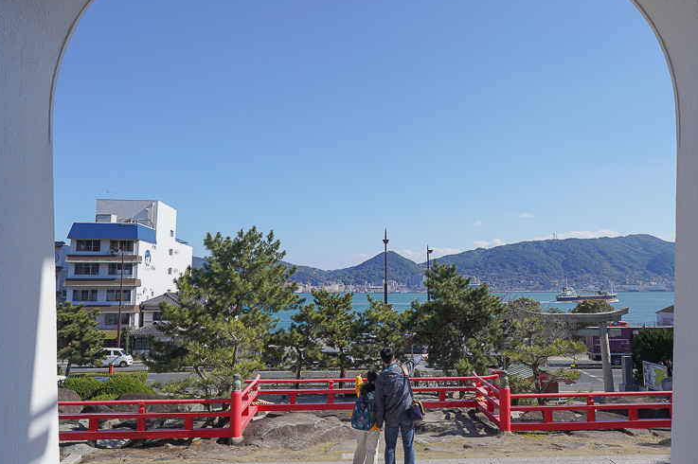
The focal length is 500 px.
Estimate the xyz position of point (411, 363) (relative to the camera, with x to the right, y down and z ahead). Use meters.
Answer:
(0.69, 1.44, 5.38)

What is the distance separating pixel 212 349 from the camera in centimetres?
1060

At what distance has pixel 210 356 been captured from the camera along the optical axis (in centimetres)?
1027

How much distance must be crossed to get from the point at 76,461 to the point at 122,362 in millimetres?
28892

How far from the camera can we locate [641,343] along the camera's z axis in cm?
1977

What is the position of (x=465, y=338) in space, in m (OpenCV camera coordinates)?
(3.39, 3.09, 14.12)

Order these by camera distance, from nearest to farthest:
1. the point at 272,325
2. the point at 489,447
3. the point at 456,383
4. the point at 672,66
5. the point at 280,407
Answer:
the point at 672,66
the point at 489,447
the point at 280,407
the point at 272,325
the point at 456,383

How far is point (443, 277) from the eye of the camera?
47.4 feet

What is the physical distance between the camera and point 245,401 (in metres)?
7.76

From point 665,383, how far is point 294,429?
9.35m

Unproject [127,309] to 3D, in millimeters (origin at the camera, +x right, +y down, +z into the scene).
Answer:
(-17856, 6298, 41817)

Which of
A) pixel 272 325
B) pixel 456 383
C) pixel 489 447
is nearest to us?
pixel 489 447

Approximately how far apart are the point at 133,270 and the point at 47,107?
42.3m

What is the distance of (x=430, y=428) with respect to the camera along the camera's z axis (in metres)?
7.91

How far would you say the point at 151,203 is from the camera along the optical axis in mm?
47866

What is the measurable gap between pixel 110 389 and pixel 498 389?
1062 centimetres

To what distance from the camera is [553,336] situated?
17.2 m

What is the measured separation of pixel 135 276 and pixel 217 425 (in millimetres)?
36502

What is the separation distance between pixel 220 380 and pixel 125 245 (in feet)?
117

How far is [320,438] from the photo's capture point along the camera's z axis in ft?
23.0

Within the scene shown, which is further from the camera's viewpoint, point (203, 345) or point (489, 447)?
point (203, 345)

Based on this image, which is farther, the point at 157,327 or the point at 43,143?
the point at 157,327

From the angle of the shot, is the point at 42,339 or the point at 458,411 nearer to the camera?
the point at 42,339
